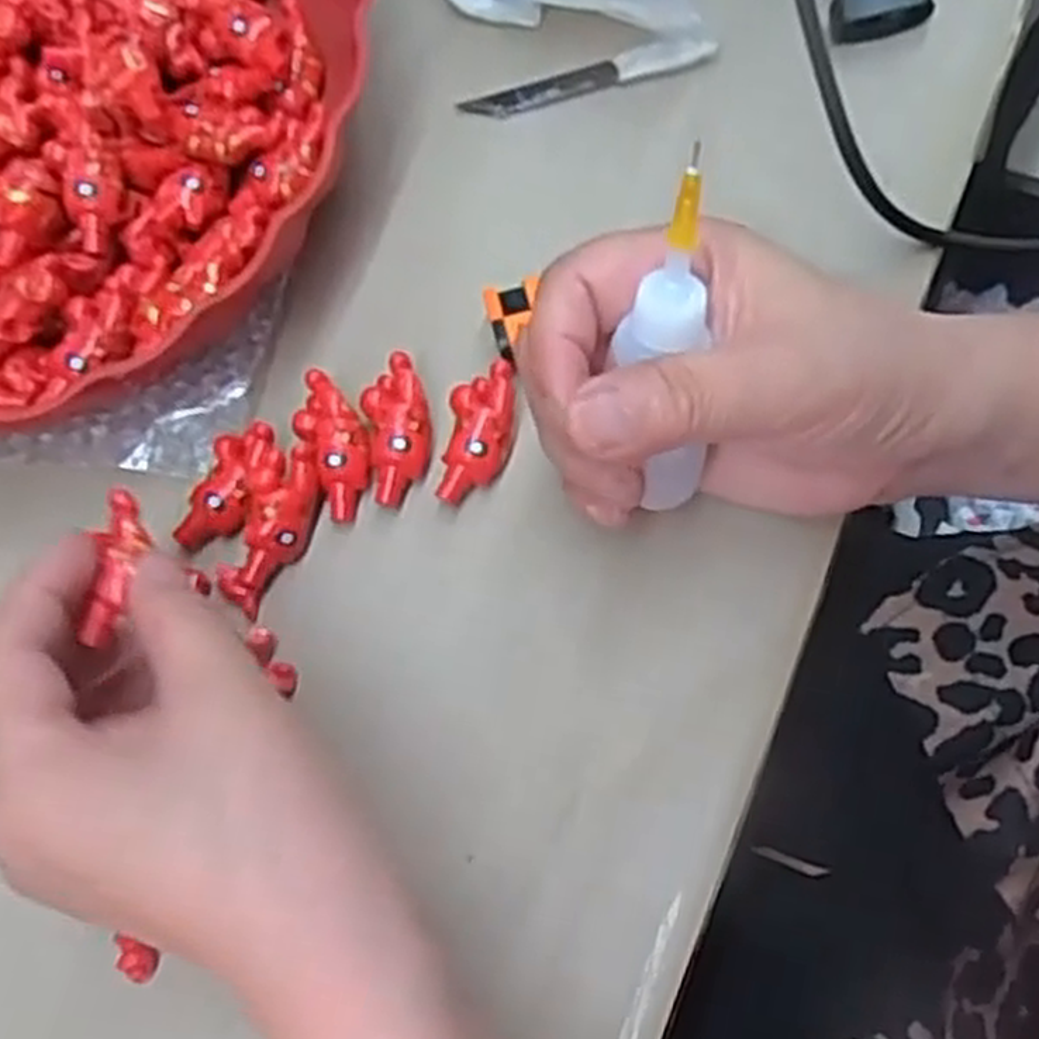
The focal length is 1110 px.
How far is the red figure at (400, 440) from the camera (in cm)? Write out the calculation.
Endpoints: (388, 359), (408, 493)
Physical span ≈ 3.9 cm
Span in the image = √((408 − 388)² + (493 − 359)²) = 135 px
Depth = focal length × physical span / span in the image = 1110 × 3.9 / 135 = 32.1 cm
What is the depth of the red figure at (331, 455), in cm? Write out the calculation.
Endpoints: (305, 372), (360, 504)
Physical span ≈ 4.1 cm
Span in the image = √((360 − 305)² + (504 − 372)²) = 143 px
Depth = focal length × physical span / span in the image = 1110 × 4.1 / 143 = 31.8 cm
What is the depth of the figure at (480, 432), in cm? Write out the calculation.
Endpoints: (493, 358), (474, 492)
Physical span ≈ 4.0 cm
Span in the image = √((493 − 474)² + (492 − 358)²) = 135 px
Depth = focal length × physical span / span in the image = 1110 × 4.0 / 135 = 32.9 cm
